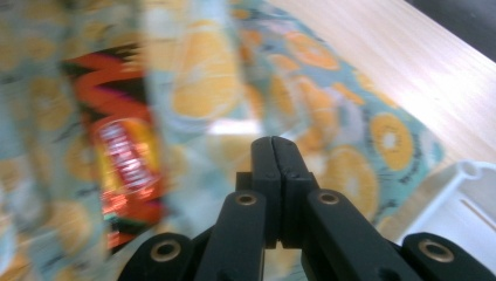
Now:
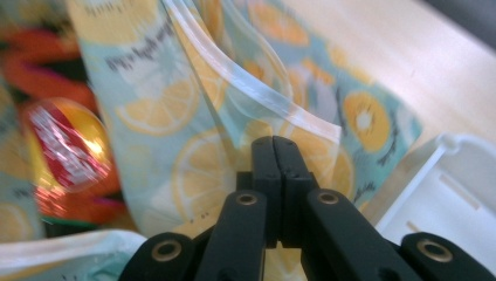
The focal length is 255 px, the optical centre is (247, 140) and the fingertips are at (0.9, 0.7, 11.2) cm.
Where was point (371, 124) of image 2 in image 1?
[395, 145]
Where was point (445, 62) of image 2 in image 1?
[468, 89]
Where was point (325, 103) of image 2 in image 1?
[354, 123]
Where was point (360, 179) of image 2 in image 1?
[383, 196]
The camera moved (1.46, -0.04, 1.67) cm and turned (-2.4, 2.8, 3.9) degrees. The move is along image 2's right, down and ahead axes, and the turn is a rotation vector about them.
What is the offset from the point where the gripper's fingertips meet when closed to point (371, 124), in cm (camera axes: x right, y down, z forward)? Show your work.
In image 1: (395, 145)
Lens distortion: small
Without the rotation = (395, 145) rotated by (2.4, -2.8, -3.9) degrees = (379, 125)
Disparity in x = 379 − 371 = 8 px, too small to triangulate
Depth by eye ≈ 19.4 cm
Right of the camera = (x − centre x) × depth / focal length = (371 − 247) × 19.4 / 255 = 9.4 cm
Down from the camera = (y − centre y) × depth / focal length = (124 − 140) × 19.4 / 255 = -1.2 cm
Offset = (right, down, depth) − fingertips = (9.4, -1.2, 19.4) − (0.9, 0.7, 11.2) = (8.5, -1.9, 8.2) cm
Between the fingers? no
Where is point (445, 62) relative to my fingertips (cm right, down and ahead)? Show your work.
In image 1: (468, 89)
Lens distortion: small
Without the rotation = (468, 89) rotated by (2.4, -2.8, -3.9) degrees = (445, 66)
Disparity in y = 66 − 62 = 4 px, too small to triangulate
Depth by eye ≈ 26.8 cm
Right of the camera ≈ 21.0 cm
Down from the camera ≈ -8.3 cm
Offset = (right, down, depth) − fingertips = (21.0, -8.3, 26.8) − (0.9, 0.7, 11.2) = (20.1, -9.0, 15.6) cm
Between the fingers? no
